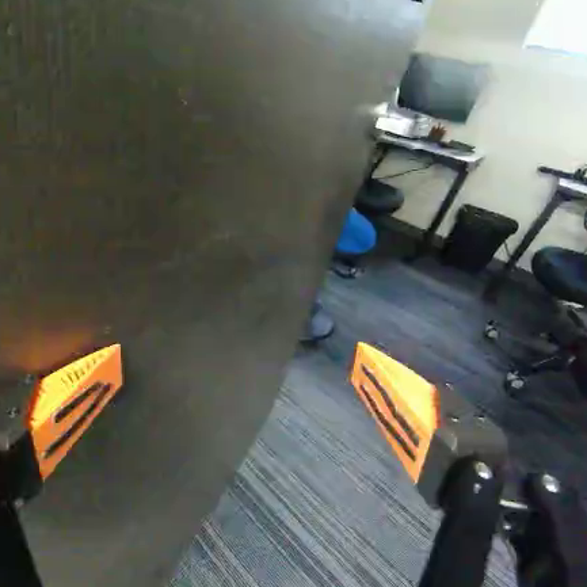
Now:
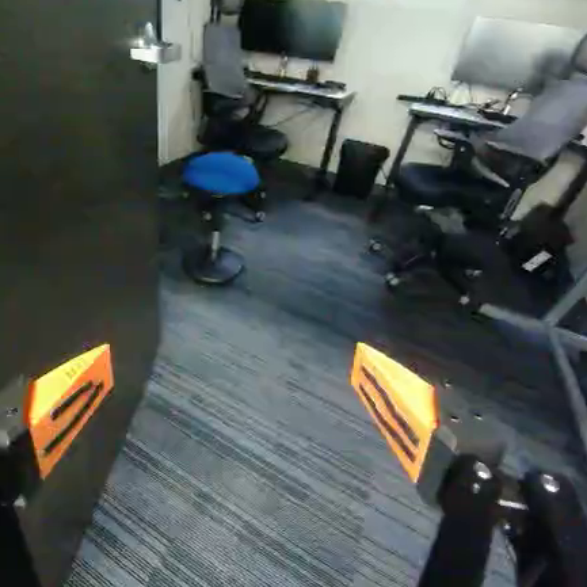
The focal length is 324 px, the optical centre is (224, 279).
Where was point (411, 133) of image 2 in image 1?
[551, 211]
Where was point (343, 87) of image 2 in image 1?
[472, 150]
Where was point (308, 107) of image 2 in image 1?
[426, 165]
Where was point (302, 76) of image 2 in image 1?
[425, 133]
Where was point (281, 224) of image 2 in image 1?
[377, 285]
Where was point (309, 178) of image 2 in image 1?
[412, 238]
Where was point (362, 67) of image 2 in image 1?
[499, 131]
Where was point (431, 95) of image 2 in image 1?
[582, 173]
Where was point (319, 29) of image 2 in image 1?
[452, 87]
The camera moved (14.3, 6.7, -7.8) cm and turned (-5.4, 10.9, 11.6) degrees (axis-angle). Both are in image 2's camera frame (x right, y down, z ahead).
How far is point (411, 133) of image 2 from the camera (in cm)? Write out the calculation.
In image 1: (551, 211)
Lens distortion: too large to triangulate
Depth: about 240.8 cm
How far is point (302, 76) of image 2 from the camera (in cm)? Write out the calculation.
In image 1: (425, 133)
Lens distortion: small
With the camera's turn undone = (425, 133) rotated by (5.4, -10.9, -11.6) degrees = (322, 78)
Shift in x = 322 - 302 = 20 px
Pixels from centre = 322 - 224 = 98 px
Depth = (focal length * move right - pixels from centre * move ahead) / shift = (324 * 14.3 - 98 * (-7.8)) / 20 = (4633.2 - (-764.4)) / 20 = 5397.6 / 20 = 269.9 cm
